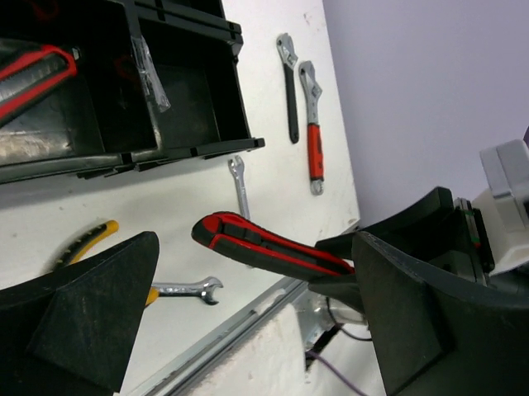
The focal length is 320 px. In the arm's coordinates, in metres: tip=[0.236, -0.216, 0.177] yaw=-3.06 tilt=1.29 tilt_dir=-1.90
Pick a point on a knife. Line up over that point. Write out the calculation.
Knife: pixel (264, 252)
Where the gripper would land: (82, 249)
Error right in the image ≈ 0.092 m
Error up in the image ≈ -0.002 m
Image right, in the arm's axes = (cos(yaw), sin(yaw)) = (cos(-3.06), sin(-3.06)) = (-0.997, -0.082)
Image up, in the arm's axes = (-sin(yaw), cos(yaw)) = (0.082, -0.997)
Move = error right × image right + error up × image up = 0.092 × (-0.997, -0.082) + (-0.002) × (0.082, -0.997) = (-0.092, -0.006) m
Target = tip + move = (0.236, -0.216) + (-0.092, -0.006) = (0.144, -0.222) m
Distance to move = √((-0.092)² + (-0.006)²) = 0.092 m
Lined up before the move (within 0.02 m)? 0.092 ≥ 0.02, so no
